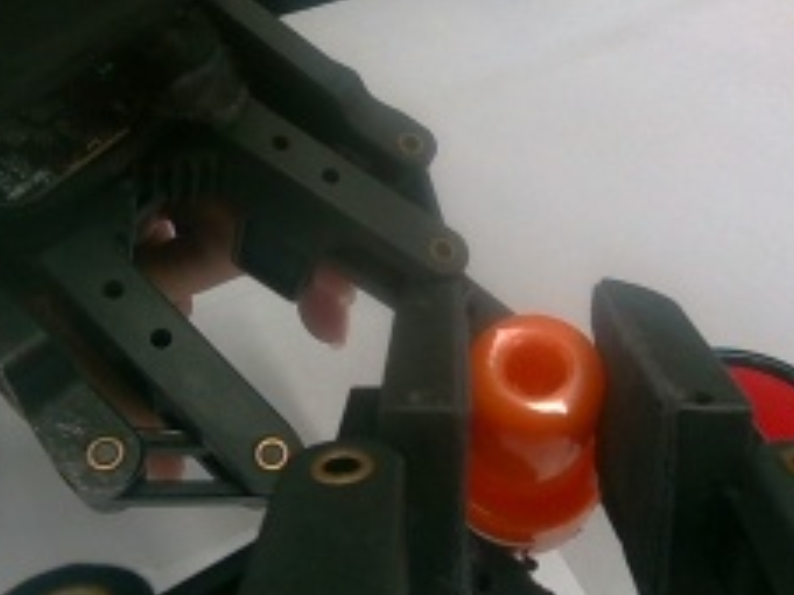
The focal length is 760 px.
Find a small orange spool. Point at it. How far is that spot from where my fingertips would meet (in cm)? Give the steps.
Where the fingertips would meet: pixel (524, 347), depth ~ 11.2 cm
Small orange spool: pixel (533, 362), depth ~ 9.6 cm
Forward = object depth - fingertip depth = 9.6 - 11.2 = -1.6 cm
Right of the fingertips ~ 0.0 cm
Down from the fingertips ~ 0.1 cm
Total distance = sqrt(forward**2 + right**2 + down**2) = sqrt((-1.6)**2 + 0.0**2 + 0.1**2) = 1.6 cm
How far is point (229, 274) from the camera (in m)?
0.177
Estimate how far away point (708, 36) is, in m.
0.411
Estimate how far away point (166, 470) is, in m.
0.116
